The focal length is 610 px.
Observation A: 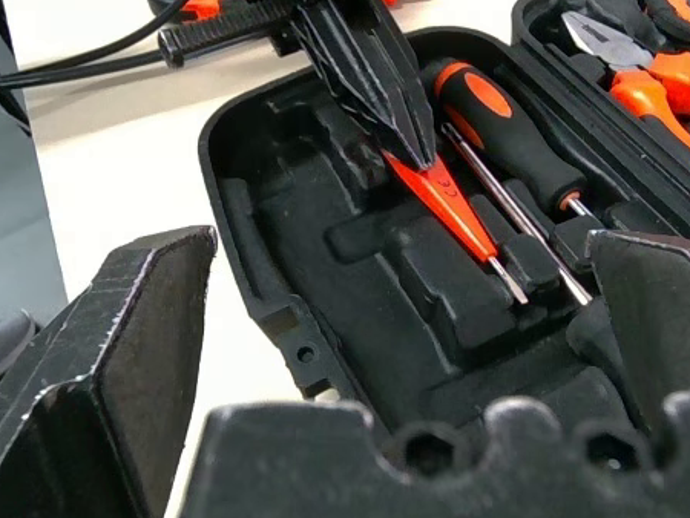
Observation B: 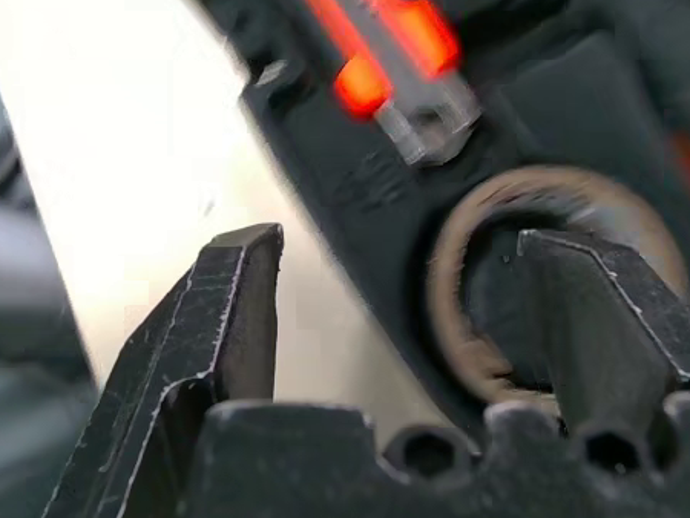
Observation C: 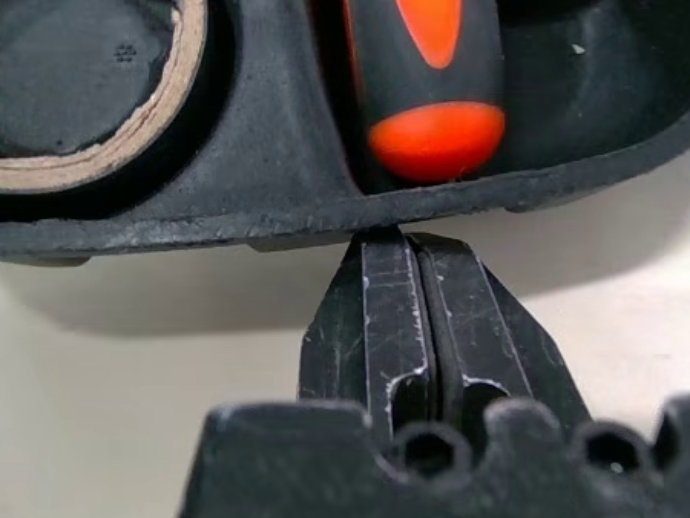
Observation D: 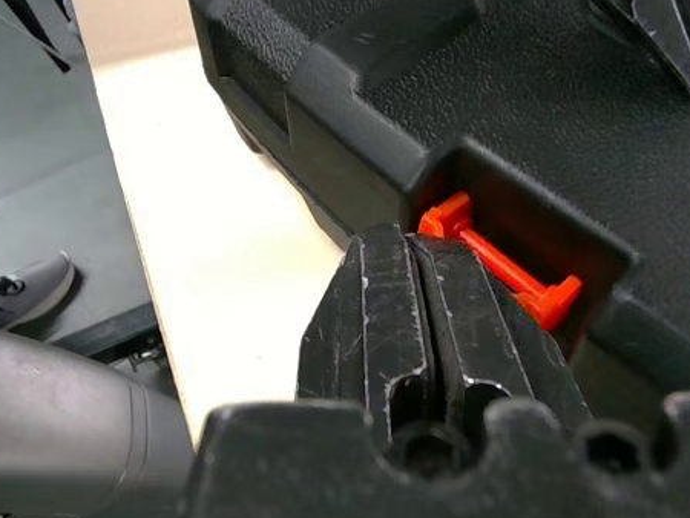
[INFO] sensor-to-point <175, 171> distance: 7.9 inches
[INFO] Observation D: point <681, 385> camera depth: 3.5 inches
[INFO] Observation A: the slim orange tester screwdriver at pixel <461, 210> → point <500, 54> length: 3.4 inches
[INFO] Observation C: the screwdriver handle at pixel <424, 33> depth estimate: 3.7 inches
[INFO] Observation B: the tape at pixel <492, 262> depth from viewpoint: 5.0 inches
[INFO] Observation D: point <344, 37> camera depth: 5.1 inches
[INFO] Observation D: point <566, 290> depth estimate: 4.1 inches
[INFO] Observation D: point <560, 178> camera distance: 4.2 inches
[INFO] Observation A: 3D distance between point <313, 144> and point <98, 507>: 8.0 inches
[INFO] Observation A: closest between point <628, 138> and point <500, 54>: point <628, 138>
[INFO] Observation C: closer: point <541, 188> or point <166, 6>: point <541, 188>
